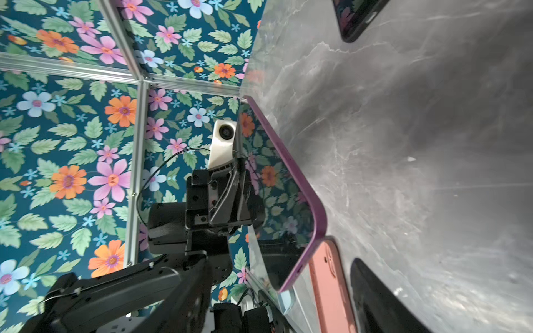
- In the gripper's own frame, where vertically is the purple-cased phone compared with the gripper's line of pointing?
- up 1.1 centimetres
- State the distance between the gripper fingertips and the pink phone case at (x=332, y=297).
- approximately 3.1 centimetres
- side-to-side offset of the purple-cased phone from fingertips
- right 1.8 centimetres
